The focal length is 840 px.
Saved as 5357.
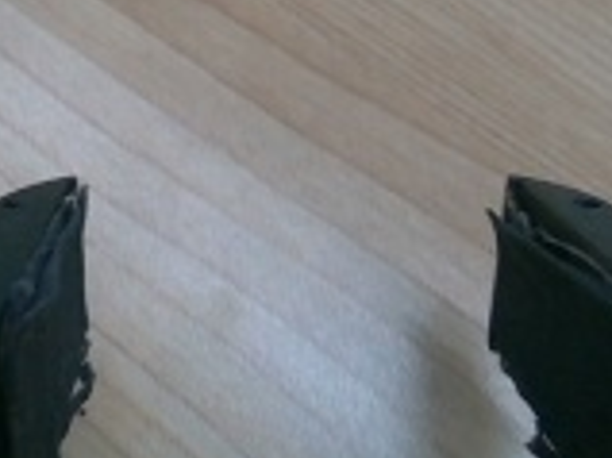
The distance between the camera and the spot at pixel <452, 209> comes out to 135 millimeters.
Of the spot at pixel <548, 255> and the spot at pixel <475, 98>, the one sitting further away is the spot at pixel <475, 98>.
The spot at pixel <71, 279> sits 91 millimeters from the camera.
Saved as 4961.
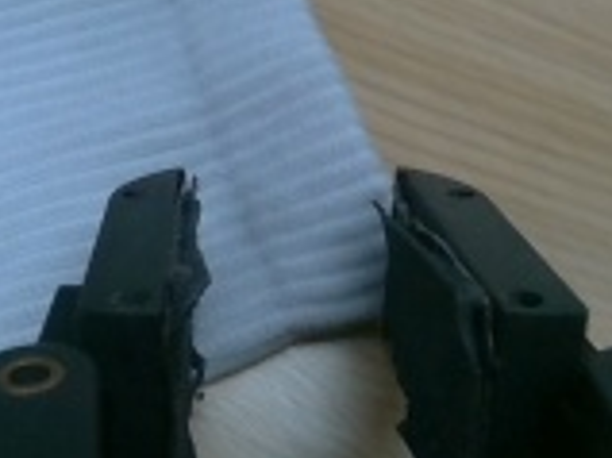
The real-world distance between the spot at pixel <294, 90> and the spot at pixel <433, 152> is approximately 23 millimeters.
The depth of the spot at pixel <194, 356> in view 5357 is 123 millimeters.
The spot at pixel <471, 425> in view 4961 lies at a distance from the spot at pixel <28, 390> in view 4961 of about 38 millimeters.
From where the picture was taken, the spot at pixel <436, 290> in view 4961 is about 83 millimeters away.
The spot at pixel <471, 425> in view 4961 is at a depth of 77 millimeters.
